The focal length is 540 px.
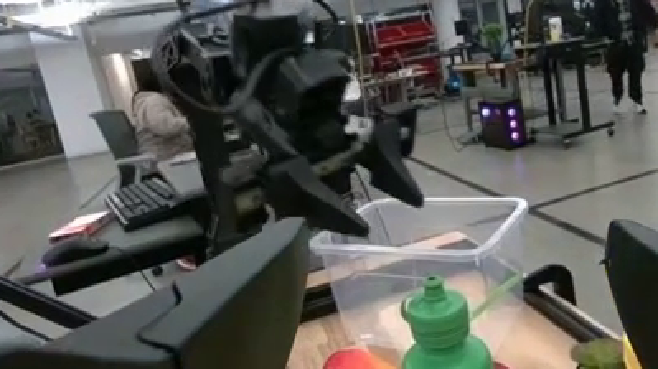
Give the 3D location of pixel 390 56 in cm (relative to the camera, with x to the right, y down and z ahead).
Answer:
(70.1, -145.3, 598.5)

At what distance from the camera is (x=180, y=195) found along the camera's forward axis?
1.389 meters

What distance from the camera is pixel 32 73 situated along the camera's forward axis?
5948 millimetres

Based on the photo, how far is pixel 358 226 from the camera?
0.391 m

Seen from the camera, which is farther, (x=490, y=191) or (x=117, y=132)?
(x=490, y=191)

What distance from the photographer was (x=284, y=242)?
9.5 cm

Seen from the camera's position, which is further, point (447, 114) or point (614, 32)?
point (447, 114)

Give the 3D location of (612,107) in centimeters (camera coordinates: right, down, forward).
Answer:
(310.4, -83.4, 545.6)

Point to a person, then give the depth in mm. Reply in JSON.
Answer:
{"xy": [614, 14], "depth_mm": 4399}

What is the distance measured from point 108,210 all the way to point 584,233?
252.3 centimetres

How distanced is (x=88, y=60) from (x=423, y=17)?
3603 millimetres

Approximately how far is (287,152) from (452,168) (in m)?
4.618

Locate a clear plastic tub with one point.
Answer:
(424,241)

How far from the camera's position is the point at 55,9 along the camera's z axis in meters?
5.825

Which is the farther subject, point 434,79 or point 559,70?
point 434,79

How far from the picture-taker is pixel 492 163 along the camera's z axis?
4.777 m

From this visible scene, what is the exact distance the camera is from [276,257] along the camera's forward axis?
0.090 m

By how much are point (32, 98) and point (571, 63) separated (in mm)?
5475

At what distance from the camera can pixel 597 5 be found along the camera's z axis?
4396mm
